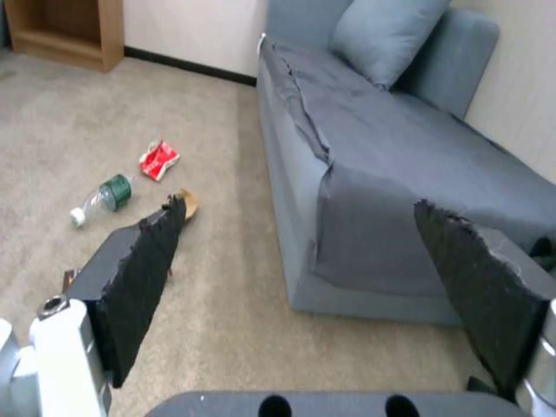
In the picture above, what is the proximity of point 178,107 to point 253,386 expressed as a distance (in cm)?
112.7

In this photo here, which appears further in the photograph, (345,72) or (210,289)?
(345,72)

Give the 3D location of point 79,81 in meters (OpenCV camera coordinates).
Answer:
(-0.932, -0.448, 1.299)

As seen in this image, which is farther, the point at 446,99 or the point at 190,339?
the point at 446,99

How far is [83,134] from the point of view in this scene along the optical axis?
1.007 m

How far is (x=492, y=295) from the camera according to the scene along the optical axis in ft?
0.282

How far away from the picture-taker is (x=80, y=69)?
1.405m

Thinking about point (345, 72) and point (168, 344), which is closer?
point (168, 344)

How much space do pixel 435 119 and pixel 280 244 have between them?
665 mm

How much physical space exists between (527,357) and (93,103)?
144.7 cm

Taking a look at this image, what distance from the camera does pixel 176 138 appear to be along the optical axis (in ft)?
3.766

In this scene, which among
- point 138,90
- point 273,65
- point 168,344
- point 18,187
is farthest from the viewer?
point 138,90

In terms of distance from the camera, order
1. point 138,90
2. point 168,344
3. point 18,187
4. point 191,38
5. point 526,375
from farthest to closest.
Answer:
1. point 191,38
2. point 138,90
3. point 18,187
4. point 168,344
5. point 526,375

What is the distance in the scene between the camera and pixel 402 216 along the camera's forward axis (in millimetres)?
530

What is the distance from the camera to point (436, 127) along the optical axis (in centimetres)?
93.1

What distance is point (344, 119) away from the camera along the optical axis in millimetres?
728

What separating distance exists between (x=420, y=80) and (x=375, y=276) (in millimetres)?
921

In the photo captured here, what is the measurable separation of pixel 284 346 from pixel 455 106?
1011 mm

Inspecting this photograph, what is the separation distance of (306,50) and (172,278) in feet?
3.465

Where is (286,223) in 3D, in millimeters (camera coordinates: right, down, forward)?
(20, 28, 737)

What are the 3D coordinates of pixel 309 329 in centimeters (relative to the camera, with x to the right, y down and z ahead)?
(7.2, 21.3, 66.8)

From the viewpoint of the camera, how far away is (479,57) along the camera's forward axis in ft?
3.537

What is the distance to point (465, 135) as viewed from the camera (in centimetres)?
95.5
